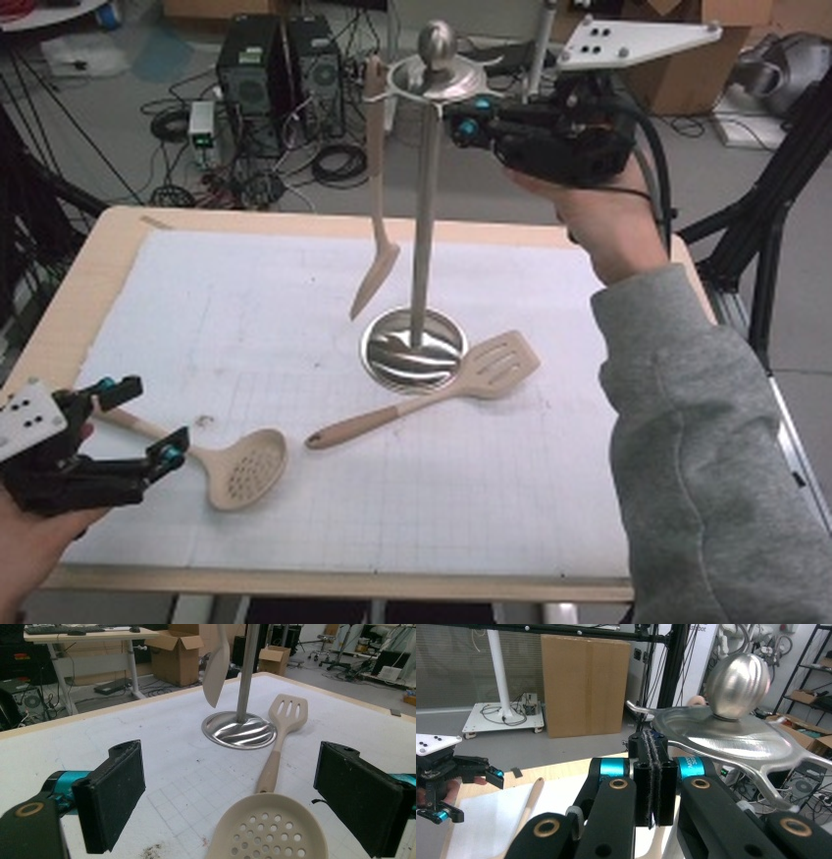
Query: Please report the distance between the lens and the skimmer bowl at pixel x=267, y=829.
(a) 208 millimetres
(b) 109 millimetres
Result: a
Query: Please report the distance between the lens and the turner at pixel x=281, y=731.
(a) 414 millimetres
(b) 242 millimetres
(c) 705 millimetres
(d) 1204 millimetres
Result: a
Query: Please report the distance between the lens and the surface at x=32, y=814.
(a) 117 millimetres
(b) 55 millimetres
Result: b
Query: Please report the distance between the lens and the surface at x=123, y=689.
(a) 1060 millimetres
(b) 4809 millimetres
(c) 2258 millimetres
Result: c
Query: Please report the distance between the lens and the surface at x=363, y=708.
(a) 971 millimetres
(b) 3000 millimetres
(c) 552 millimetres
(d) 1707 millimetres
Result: c
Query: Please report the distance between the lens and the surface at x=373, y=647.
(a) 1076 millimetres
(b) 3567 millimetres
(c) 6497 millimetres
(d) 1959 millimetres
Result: b
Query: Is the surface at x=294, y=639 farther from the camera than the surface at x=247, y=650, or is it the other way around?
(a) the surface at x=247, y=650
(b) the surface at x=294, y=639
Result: b
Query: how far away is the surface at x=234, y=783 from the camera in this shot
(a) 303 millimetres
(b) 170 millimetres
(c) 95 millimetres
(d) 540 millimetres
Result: a
